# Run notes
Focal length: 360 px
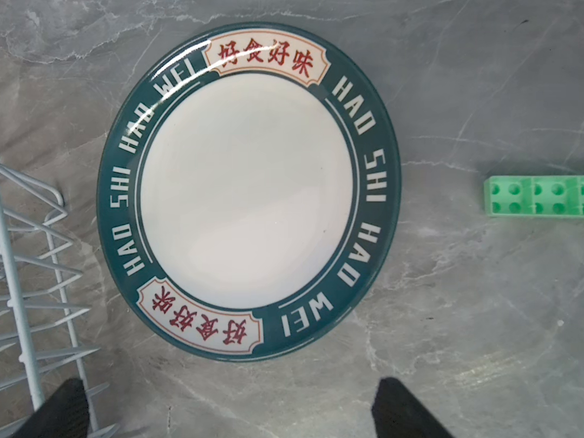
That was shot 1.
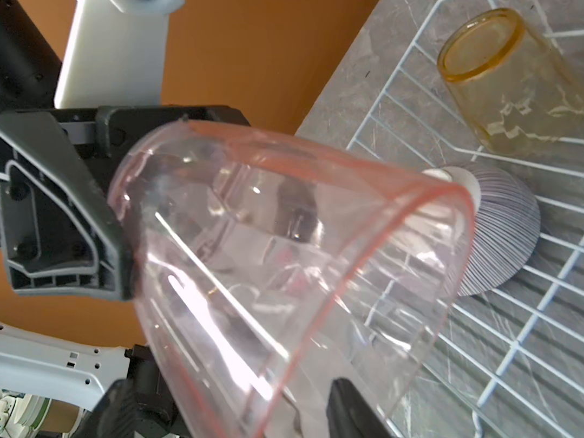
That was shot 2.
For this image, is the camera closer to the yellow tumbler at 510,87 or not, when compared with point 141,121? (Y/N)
N
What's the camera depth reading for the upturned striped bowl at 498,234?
29.4 centimetres or so.
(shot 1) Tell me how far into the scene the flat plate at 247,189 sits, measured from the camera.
Around 24.4 centimetres.
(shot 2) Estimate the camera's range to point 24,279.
The depth is 12.7 centimetres.
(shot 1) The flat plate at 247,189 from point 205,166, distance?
3.4 centimetres
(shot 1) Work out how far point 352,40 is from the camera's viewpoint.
Somewhere near 25.4 centimetres.
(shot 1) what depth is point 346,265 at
I'd say 21.4 centimetres.
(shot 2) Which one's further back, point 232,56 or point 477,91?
Looks like point 232,56.
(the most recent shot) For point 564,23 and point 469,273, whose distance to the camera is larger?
The farther one is point 564,23.
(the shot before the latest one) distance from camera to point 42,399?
15.2 centimetres, roughly.
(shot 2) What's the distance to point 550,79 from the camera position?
Maybe 30.5 centimetres.
